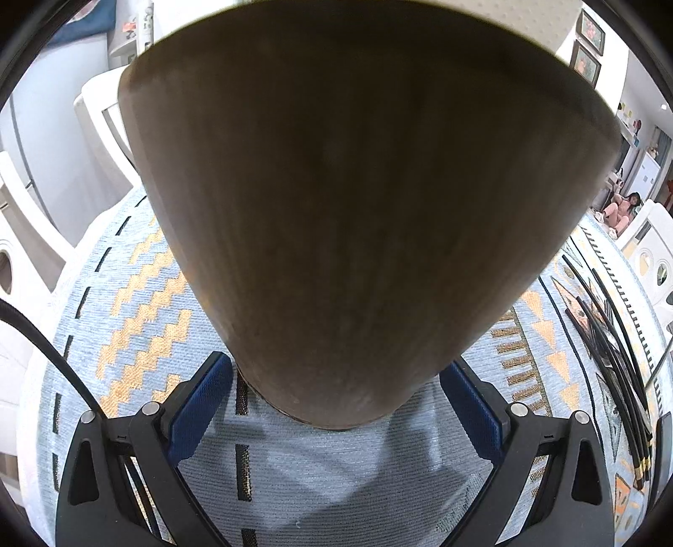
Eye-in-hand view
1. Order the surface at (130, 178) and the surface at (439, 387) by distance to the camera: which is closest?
surface at (439, 387)
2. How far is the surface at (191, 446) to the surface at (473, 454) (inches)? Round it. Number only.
5
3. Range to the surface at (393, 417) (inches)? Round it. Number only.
4
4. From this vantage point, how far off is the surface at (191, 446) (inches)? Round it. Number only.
3
